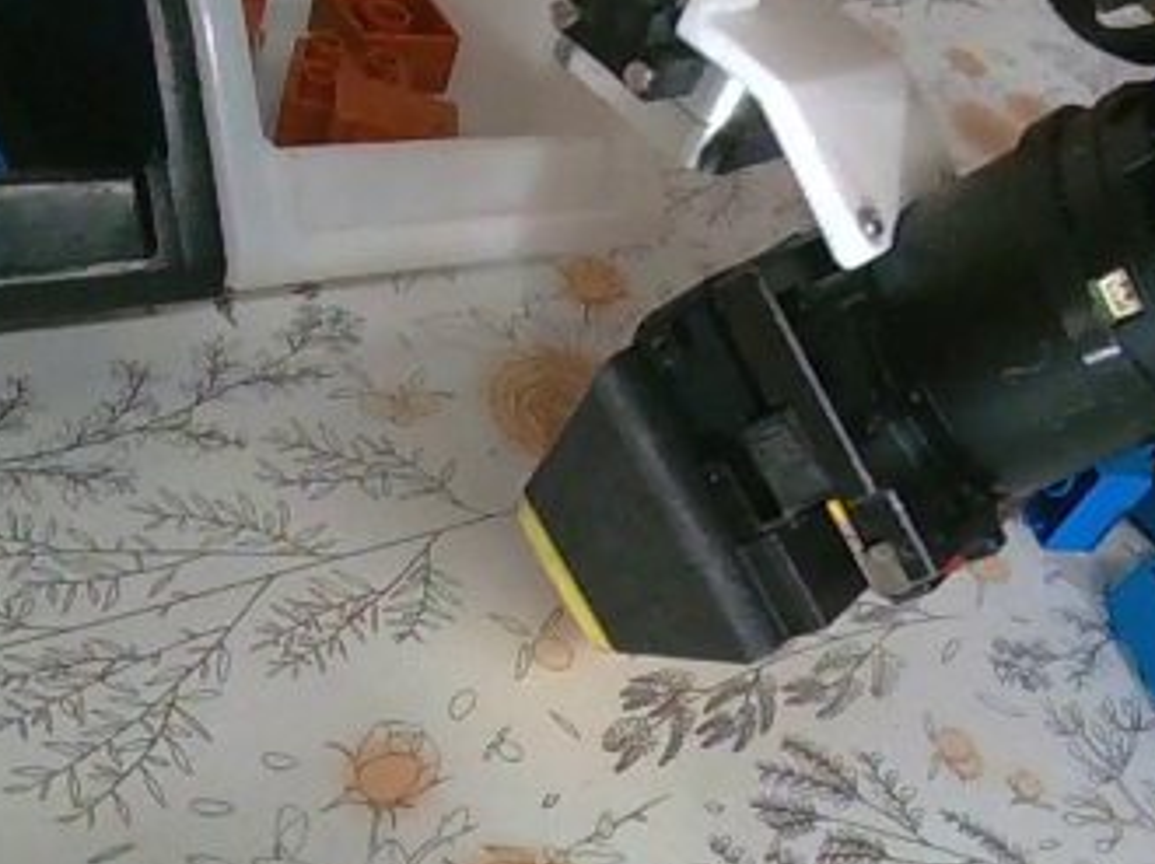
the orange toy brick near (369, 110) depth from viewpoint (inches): 13.2
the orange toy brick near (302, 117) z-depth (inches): 13.8
